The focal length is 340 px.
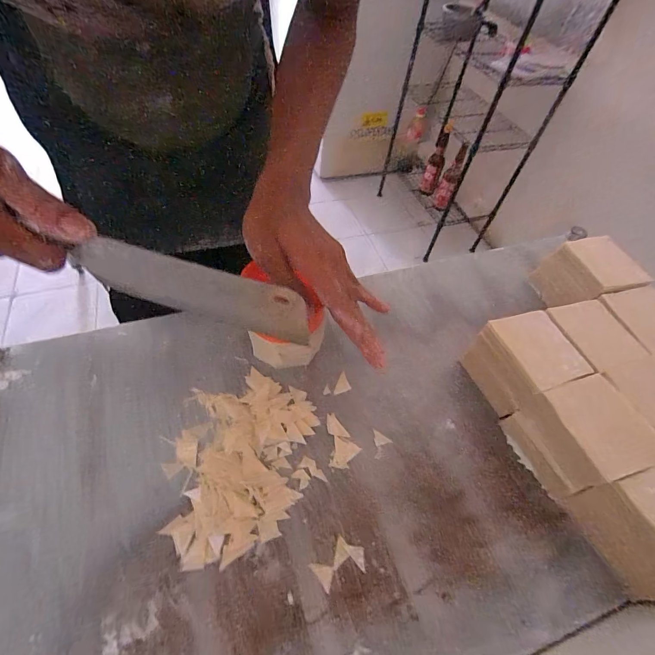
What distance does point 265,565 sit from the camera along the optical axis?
0.905 feet

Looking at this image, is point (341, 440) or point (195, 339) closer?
point (341, 440)

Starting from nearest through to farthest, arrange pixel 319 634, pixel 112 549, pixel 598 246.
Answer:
pixel 319 634 → pixel 112 549 → pixel 598 246

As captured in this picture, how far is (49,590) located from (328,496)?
0.731ft

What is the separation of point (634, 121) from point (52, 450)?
154.8 cm

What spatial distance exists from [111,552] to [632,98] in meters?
1.566

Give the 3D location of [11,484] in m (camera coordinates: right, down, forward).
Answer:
(-0.274, 0.136, 0.296)

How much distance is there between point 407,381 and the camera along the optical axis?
14.83 inches

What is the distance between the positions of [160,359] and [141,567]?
184 mm

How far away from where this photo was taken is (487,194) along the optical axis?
55.59 inches

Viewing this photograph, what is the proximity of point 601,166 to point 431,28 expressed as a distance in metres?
0.853

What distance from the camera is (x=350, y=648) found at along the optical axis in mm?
249

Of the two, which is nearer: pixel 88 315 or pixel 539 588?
pixel 539 588

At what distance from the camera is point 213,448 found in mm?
322

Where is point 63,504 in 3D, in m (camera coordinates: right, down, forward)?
(-0.228, 0.153, 0.294)

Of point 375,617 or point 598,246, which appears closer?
point 375,617

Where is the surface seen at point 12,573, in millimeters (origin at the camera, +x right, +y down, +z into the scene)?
(-241, 189, 261)

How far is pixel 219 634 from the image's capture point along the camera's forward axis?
0.822 ft

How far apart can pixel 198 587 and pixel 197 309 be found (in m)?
0.259

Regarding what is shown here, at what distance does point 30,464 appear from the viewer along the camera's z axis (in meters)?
0.307

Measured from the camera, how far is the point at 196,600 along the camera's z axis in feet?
0.855

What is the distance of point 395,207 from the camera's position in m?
1.820

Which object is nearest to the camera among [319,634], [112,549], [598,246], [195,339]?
[319,634]
